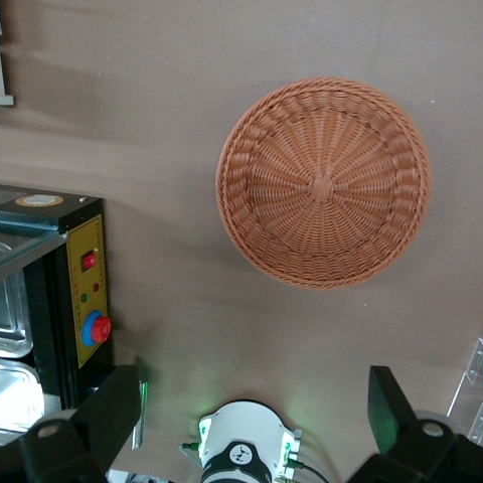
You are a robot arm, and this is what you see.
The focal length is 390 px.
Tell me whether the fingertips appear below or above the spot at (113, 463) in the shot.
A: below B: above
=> B: above
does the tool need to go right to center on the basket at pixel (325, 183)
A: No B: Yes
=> B: Yes
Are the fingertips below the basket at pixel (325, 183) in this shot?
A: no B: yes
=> B: yes
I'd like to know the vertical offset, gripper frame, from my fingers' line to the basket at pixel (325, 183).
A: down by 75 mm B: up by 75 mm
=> B: up by 75 mm
